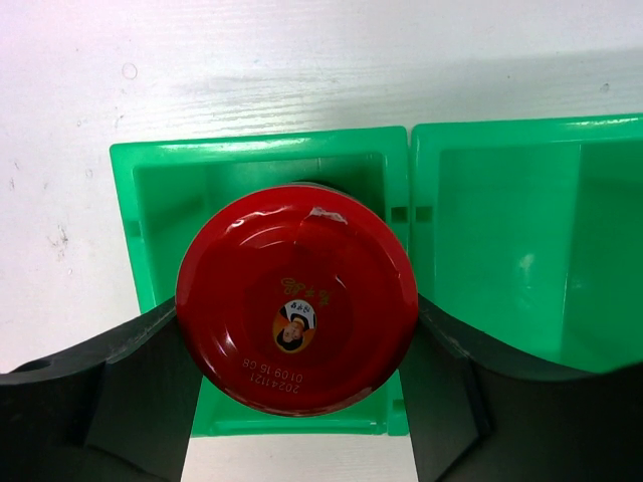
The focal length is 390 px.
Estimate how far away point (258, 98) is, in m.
0.22
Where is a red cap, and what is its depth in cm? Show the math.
Position in the image: (297, 290)
Edge pixels: (185, 338), (409, 263)
Span in the image = √((409 − 185)² + (338 − 263)²) = 236 px
True span ≈ 6.6 cm
Depth = focal length × true span ÷ span in the image = 390 × 6.6 ÷ 236 = 10.9 cm
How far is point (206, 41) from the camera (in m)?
0.22
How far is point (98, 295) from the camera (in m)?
0.26
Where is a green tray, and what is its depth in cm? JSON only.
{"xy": [173, 185], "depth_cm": 17.6}
